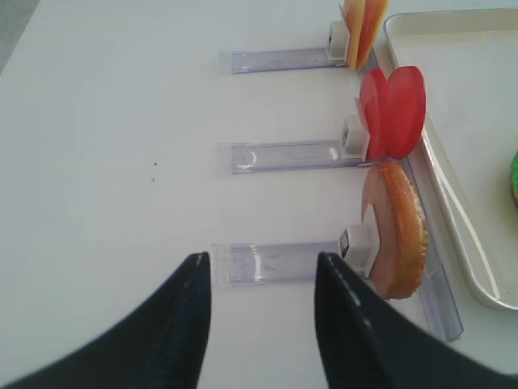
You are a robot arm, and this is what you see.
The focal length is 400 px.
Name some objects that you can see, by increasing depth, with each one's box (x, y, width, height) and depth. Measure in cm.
- brown toy bread slice: [362, 162, 65, 137]; 24.8 cm
- red toy tomato slice: [359, 68, 30, 92]; 33.6 cm
- red toy tomato slice: [386, 66, 40, 93]; 33.8 cm
- orange toy food slice: [355, 0, 33, 68]; 41.3 cm
- white tray: [384, 9, 134, 301]; 45.9 cm

